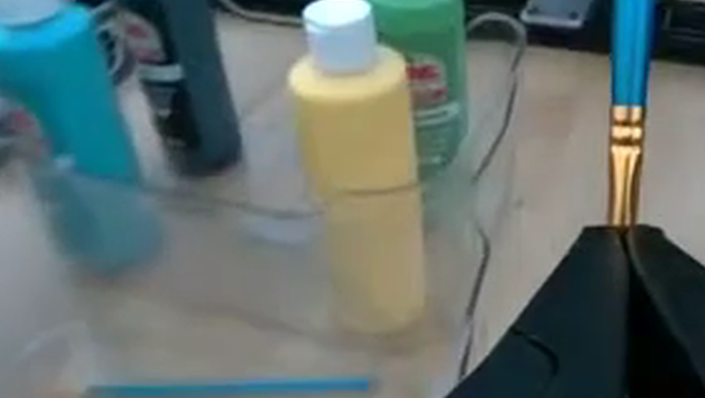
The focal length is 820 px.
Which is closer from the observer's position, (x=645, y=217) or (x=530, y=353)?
(x=530, y=353)

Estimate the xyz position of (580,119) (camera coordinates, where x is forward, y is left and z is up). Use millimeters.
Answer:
(540, -155, 53)

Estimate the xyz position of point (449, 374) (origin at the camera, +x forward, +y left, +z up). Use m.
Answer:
(0.393, -0.047, -0.082)

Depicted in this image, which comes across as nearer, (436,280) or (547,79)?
(436,280)

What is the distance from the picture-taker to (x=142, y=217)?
1.454 feet

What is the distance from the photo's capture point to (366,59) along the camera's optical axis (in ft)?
1.11

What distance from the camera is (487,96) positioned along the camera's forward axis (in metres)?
0.57

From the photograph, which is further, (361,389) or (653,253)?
(361,389)

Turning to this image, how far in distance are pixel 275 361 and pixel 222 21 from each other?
38.6cm

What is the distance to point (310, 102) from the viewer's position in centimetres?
34.2

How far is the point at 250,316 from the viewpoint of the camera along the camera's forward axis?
0.44 metres

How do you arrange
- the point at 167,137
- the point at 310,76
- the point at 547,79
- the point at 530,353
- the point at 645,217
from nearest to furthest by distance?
the point at 530,353 → the point at 310,76 → the point at 645,217 → the point at 167,137 → the point at 547,79

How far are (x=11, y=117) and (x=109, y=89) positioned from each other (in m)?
0.04

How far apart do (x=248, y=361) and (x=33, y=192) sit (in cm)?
14.3

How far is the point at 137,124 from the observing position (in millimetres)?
599

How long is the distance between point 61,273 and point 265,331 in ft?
0.42

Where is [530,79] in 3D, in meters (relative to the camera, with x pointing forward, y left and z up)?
(0.586, -0.130, 0.088)

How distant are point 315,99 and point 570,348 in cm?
27.7

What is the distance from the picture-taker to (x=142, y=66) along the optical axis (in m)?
0.50

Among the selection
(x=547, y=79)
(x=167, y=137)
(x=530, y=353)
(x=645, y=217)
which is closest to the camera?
(x=530, y=353)

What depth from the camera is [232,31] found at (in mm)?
703

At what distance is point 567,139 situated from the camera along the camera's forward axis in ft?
1.72

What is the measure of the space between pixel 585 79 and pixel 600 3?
0.257 ft
